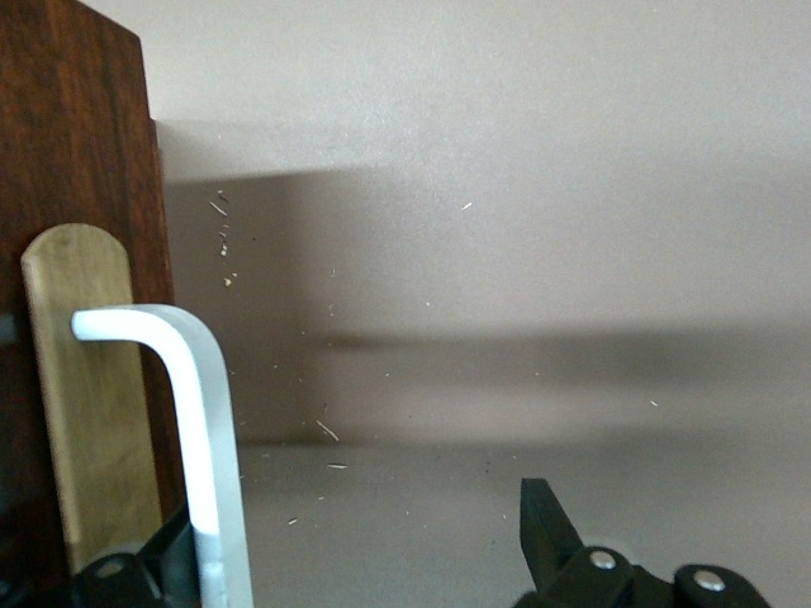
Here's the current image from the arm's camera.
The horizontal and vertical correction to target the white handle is 4.1 cm to the left and 5.8 cm up.
